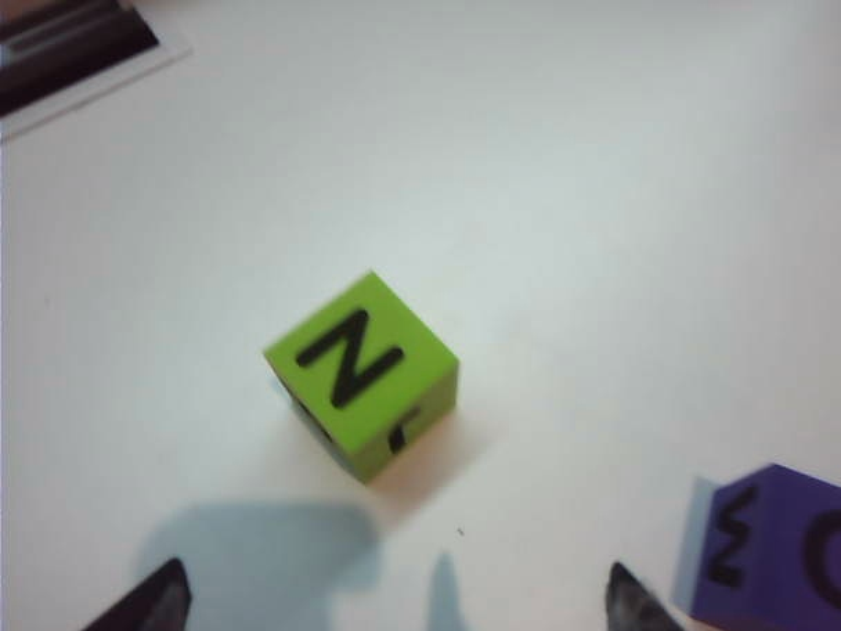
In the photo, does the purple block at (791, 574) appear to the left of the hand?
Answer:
no
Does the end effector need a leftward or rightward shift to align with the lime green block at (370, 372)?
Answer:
left
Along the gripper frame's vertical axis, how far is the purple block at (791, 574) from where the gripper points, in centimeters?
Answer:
8.0 down
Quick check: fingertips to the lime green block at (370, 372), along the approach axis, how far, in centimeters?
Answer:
11.8
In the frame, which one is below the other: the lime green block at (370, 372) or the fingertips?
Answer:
the fingertips
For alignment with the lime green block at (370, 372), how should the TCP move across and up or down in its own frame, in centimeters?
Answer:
2.1 left and 3.8 down
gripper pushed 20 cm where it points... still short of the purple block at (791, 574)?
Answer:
no
